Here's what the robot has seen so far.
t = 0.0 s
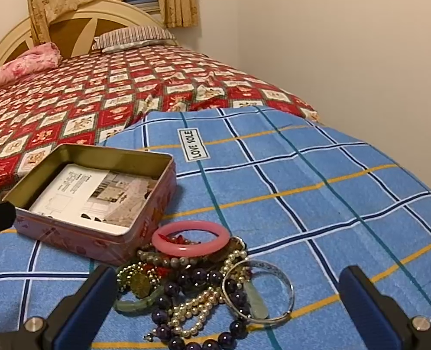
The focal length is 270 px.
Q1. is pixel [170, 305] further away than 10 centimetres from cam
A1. Yep.

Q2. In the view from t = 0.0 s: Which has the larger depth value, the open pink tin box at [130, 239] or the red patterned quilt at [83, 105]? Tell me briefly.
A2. The red patterned quilt is deeper.

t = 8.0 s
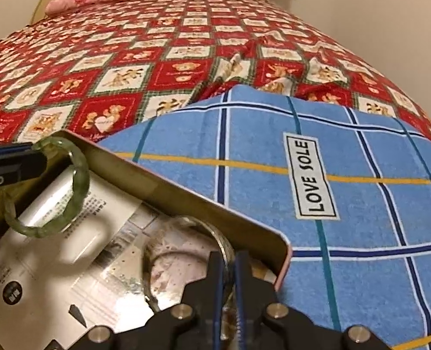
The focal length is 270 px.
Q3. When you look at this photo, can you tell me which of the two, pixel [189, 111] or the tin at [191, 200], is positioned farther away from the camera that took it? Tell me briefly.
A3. Pixel [189, 111] is further.

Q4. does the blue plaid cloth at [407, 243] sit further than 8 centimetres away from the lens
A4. Yep.

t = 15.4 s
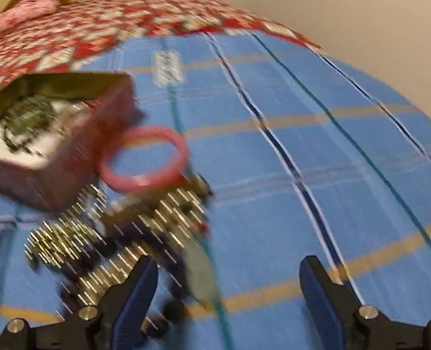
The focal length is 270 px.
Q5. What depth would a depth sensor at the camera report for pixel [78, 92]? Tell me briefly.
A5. I'd say 28.3 centimetres.

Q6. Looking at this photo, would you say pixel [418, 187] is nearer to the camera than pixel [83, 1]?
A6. Yep.

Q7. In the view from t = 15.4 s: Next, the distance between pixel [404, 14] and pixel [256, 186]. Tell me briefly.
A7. About 129.5 centimetres.

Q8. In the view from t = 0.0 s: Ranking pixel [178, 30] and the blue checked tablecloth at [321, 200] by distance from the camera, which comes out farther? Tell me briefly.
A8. The more distant is pixel [178, 30].

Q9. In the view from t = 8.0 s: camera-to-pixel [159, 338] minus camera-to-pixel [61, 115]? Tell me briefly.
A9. -26.5 centimetres.

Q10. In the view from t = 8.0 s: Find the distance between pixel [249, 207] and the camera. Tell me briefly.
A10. Estimated at 20.2 centimetres.

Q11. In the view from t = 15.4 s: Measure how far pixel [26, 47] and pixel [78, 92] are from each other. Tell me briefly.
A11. 70.4 centimetres or so.

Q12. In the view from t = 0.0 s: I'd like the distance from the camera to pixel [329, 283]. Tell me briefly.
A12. Pixel [329, 283] sits about 22.1 centimetres away.

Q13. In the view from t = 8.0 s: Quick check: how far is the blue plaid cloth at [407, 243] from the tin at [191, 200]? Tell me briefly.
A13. Approximately 18.1 centimetres.

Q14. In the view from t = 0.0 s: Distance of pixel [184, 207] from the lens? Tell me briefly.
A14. It's about 32.3 centimetres away.

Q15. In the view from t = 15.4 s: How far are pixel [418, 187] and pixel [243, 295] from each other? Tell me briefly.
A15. Estimated: 17.6 centimetres.

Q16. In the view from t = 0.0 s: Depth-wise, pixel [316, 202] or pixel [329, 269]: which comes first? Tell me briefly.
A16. That's pixel [329, 269].

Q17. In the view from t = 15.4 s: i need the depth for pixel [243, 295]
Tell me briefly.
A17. Its depth is about 13.8 centimetres.

